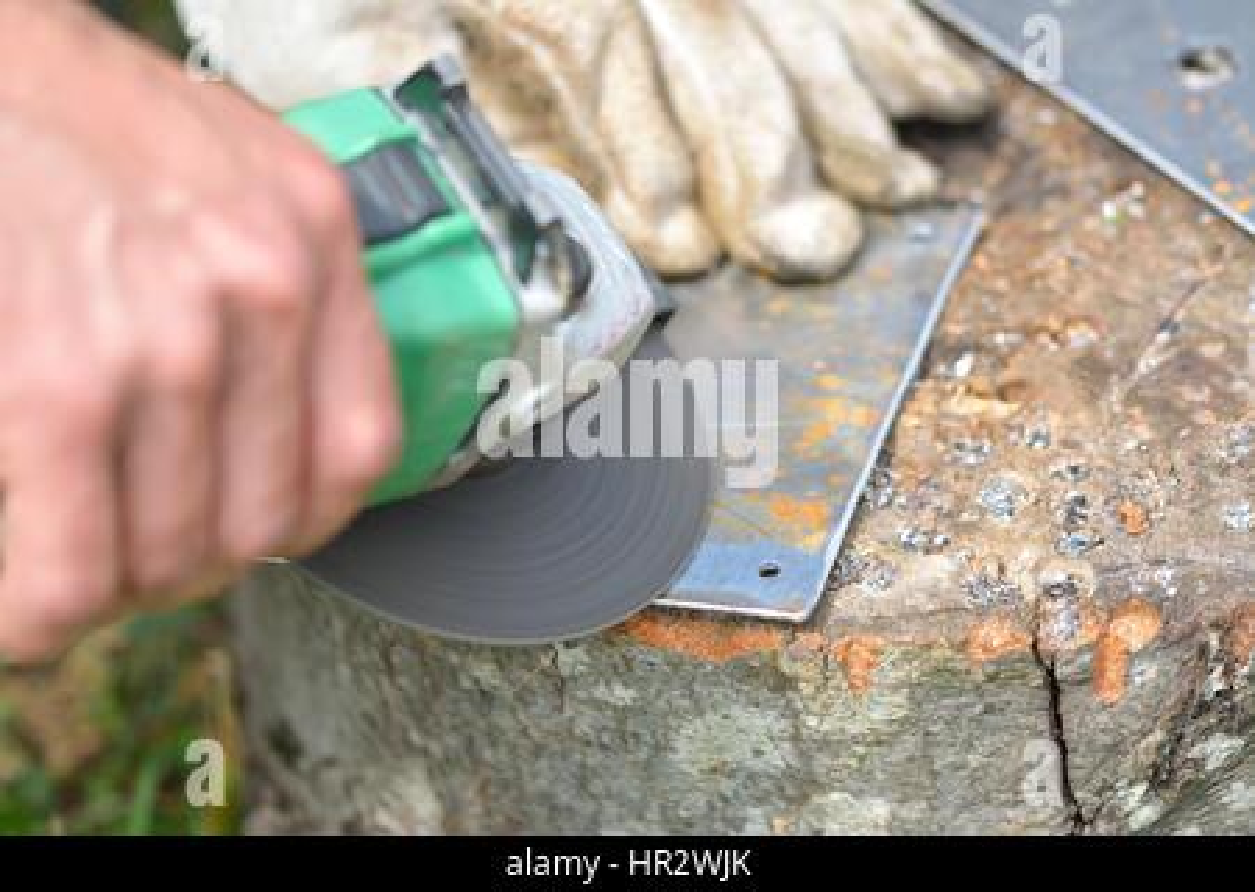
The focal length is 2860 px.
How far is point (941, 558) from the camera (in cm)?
76.5
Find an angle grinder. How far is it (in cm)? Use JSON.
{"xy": [453, 349], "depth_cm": 64.0}
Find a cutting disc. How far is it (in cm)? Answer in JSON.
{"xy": [531, 542], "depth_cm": 74.1}
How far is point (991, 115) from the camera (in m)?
0.897
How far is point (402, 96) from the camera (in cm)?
67.5
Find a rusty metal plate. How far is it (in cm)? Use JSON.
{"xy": [815, 402], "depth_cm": 80.5}
